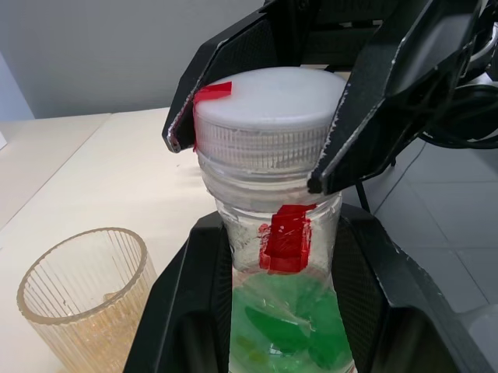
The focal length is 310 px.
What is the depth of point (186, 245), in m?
0.073
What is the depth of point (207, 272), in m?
0.064
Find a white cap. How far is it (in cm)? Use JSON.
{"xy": [268, 128], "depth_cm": 5.7}
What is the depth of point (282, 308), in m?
0.092
